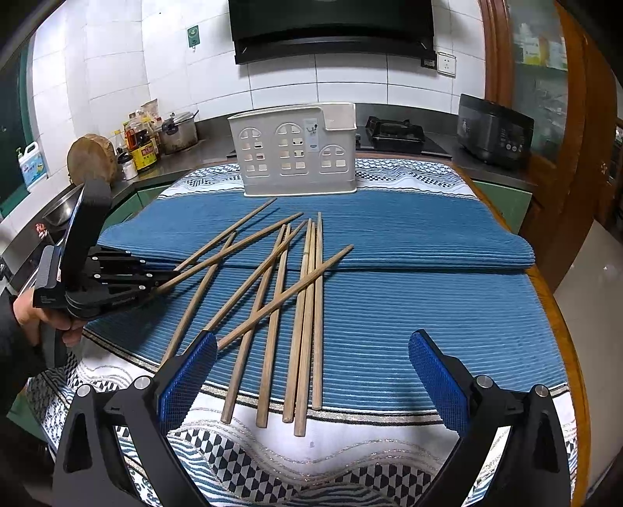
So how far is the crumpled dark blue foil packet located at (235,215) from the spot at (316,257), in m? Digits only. not visible
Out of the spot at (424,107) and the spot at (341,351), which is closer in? spot at (341,351)
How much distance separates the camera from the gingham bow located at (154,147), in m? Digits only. no gingham bow visible
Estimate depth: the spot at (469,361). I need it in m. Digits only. 0.159
